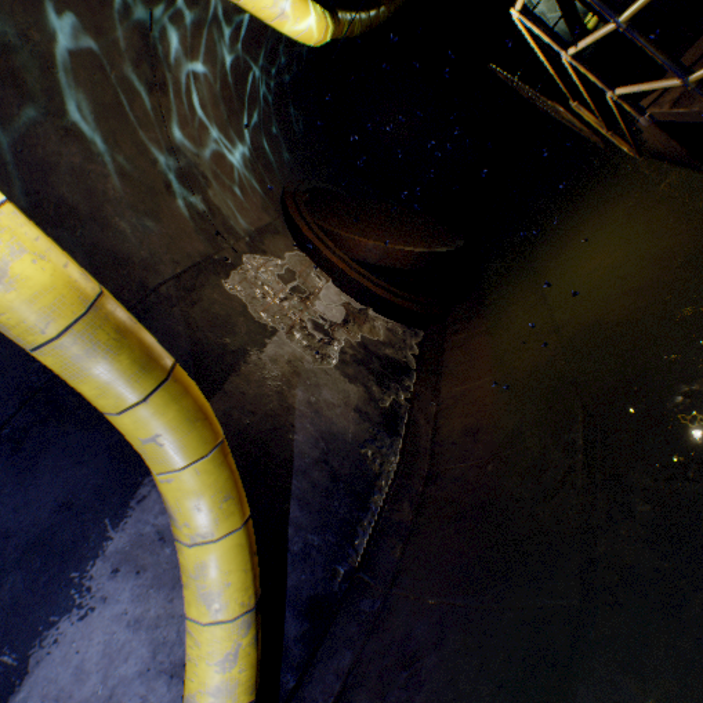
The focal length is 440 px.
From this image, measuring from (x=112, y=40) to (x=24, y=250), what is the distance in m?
2.75

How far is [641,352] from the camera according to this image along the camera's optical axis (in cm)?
321

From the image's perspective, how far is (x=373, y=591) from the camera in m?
3.25

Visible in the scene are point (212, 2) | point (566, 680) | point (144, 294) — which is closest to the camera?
point (566, 680)

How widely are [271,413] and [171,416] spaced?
1413mm

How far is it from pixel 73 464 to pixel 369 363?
2.82 metres

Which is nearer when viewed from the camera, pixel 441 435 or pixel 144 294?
pixel 144 294

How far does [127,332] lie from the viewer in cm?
208

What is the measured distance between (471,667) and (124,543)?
7.38 feet

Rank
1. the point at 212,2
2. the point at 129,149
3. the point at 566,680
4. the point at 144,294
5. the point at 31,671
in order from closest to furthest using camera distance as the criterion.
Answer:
the point at 566,680
the point at 31,671
the point at 144,294
the point at 129,149
the point at 212,2

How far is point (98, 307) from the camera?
1973 millimetres

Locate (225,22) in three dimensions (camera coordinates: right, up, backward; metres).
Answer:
(-1.39, 3.66, -4.74)

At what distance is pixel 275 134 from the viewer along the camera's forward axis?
6442mm

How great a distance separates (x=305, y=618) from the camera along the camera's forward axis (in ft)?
10.4

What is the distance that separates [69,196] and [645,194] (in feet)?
17.9

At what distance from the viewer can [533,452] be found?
333 centimetres

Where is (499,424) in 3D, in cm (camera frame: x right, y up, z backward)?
(130, -63, -391)

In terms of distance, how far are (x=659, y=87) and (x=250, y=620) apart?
151 inches

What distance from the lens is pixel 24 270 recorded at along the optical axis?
1735 millimetres

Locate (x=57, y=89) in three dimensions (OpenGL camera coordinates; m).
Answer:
(-2.07, 1.86, -3.04)

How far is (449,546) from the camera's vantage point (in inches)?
128

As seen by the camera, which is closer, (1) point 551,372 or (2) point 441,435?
(1) point 551,372
